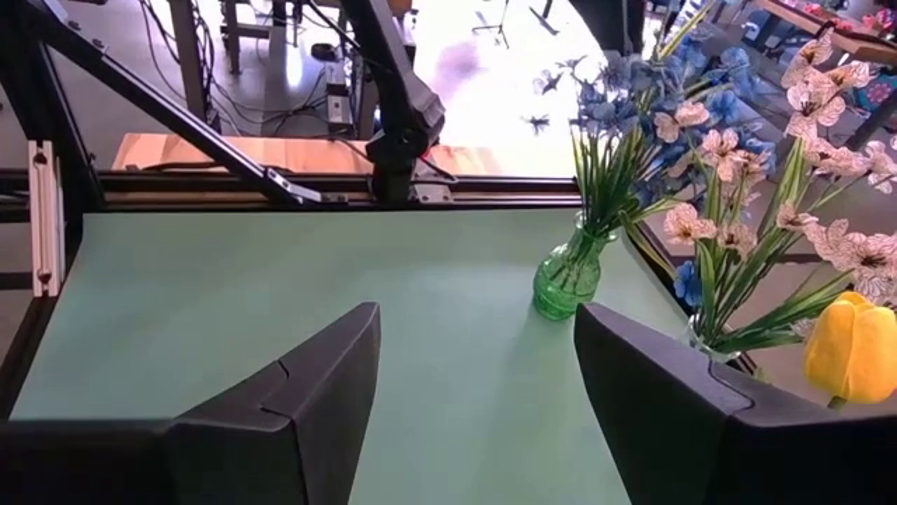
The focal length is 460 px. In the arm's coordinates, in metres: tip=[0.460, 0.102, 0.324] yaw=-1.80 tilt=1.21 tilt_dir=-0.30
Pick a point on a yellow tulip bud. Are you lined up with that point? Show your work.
Yellow tulip bud: at (851, 345)
Spot straight below the gripper: below the picture
Offset right in the picture ≈ 0.162 m
Offset up in the picture ≈ 0.042 m
Picture right, in the arm's axes = (cos(yaw), sin(yaw)) = (cos(-1.80), sin(-1.80)) = (-0.227, -0.974)
Picture up, in the arm's axes = (-sin(yaw), cos(yaw)) = (0.974, -0.227)
Move = offset right · picture right + offset up · picture up = 0.162 · (-0.227, -0.974) + 0.042 · (0.974, -0.227) = (0.004, -0.167) m
New position = tip + move = (0.460, 0.102) + (0.004, -0.167) = (0.464, -0.065) m
Length of the move = √(0.004² + (-0.167)²) = 0.167 m
Lined up (within 0.02 m)? 0.167 ≥ 0.02, so no
